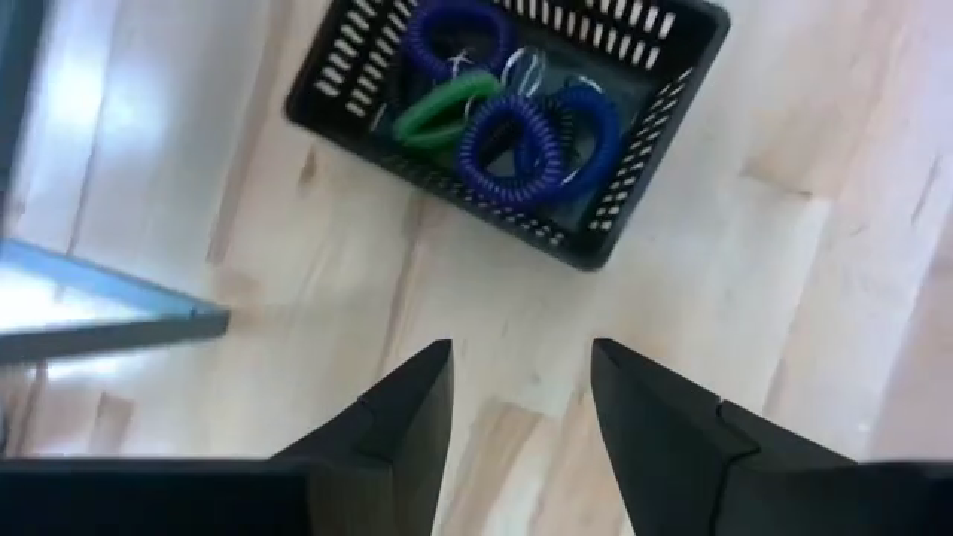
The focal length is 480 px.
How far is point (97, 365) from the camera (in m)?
0.289
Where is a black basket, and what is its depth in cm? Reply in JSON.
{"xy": [649, 42], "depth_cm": 21.0}
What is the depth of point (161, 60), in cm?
27.8
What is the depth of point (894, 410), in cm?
21.6
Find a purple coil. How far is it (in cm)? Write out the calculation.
Position in the image: (517, 192)
Edge pixels: (484, 107), (532, 204)
Apparent size = √((532 - 484)² + (204 - 107)²) = 108 px
Real size ≈ 5.0 cm
Distance = focal length · real size / apparent size = 480 · 5.0 / 108 = 22.2 cm
